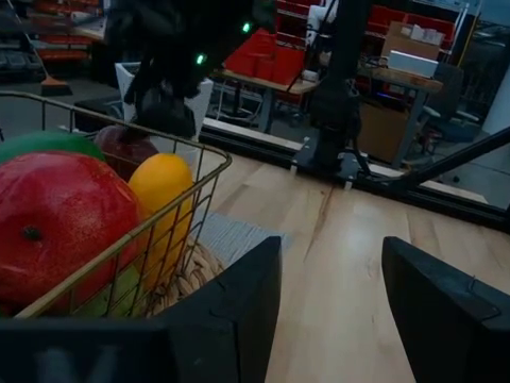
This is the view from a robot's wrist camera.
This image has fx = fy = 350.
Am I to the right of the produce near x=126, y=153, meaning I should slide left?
Yep
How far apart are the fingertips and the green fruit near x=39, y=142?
Distance is 0.210 m.
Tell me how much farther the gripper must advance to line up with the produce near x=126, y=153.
It's 0.203 m.
